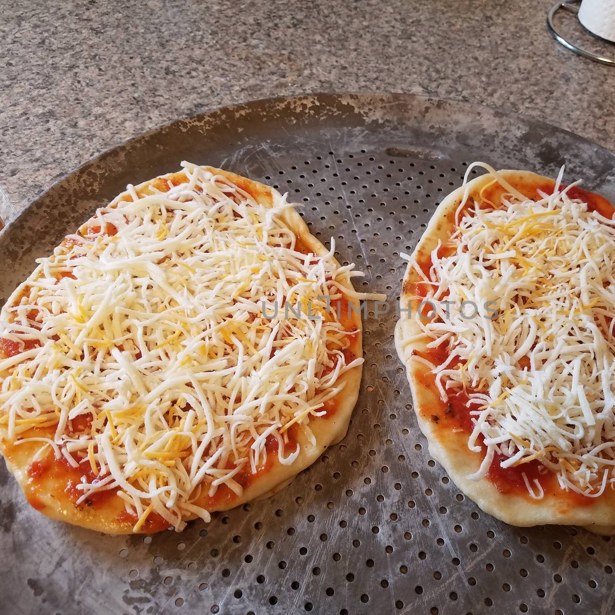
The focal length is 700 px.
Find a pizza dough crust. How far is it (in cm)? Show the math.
Pixel: (259, 485)
Edge pixels: (45, 514), (350, 285)
Size in the image = √((350 − 45)² + (514 − 285)²) = 381 px
True size ≈ 15.9 cm
Distance from the camera = focal length × true size / size in the image = 700 × 15.9 / 381 = 29.2 cm
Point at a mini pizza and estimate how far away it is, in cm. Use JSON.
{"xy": [562, 356], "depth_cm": 31.1}
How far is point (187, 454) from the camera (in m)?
0.29
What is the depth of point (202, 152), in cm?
40.3
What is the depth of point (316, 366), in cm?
32.2
